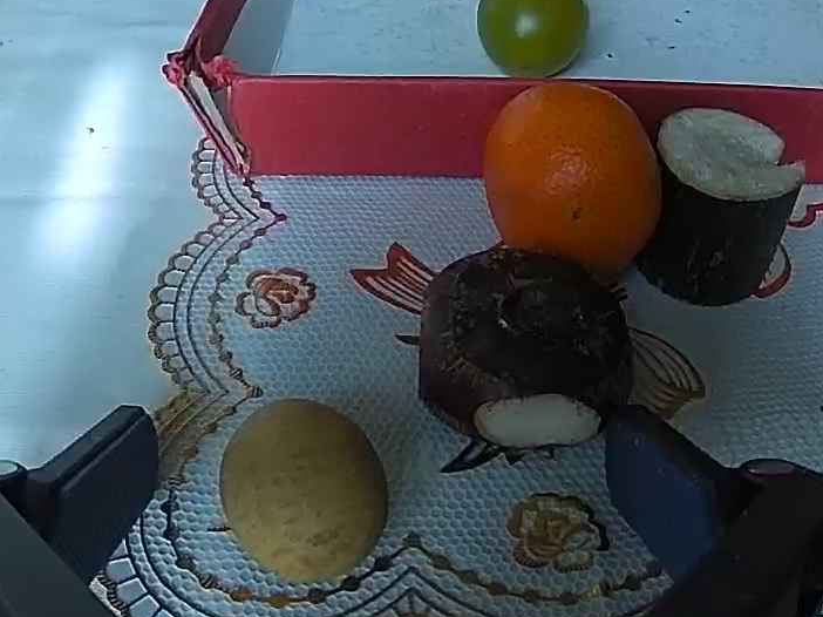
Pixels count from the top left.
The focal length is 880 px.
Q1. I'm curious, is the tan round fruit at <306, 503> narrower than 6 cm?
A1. yes

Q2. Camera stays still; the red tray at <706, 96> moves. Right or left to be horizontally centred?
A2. left

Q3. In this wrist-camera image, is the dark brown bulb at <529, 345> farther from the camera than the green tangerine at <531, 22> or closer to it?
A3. closer

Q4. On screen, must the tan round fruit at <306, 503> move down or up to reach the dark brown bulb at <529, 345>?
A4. up

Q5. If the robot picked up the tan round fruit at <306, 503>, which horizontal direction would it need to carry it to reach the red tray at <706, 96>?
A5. right

